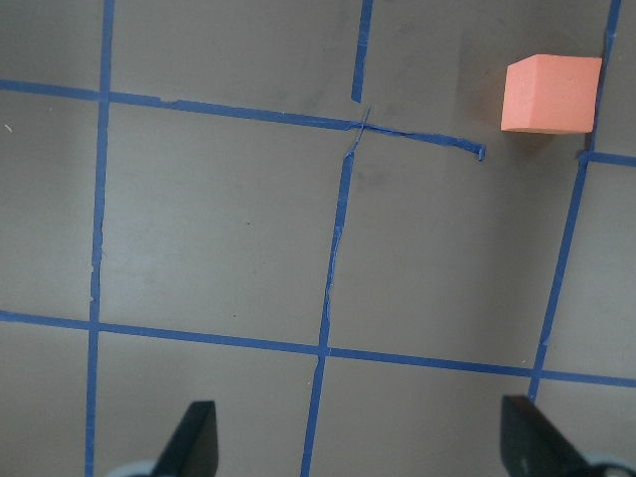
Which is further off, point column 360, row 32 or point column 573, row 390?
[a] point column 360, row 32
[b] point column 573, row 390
b
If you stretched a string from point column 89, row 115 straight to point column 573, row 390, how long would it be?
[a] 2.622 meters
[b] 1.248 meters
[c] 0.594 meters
c
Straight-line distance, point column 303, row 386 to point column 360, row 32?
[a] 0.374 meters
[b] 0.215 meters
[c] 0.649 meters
a
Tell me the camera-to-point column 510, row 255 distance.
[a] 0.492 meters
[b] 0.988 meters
a
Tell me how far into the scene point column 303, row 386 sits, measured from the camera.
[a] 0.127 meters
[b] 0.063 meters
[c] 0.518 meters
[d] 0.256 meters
c
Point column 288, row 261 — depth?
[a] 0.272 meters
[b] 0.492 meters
b
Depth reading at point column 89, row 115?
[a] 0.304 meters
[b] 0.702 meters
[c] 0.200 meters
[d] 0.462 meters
d
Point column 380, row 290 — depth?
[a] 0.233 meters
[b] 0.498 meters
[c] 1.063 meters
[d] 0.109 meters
b
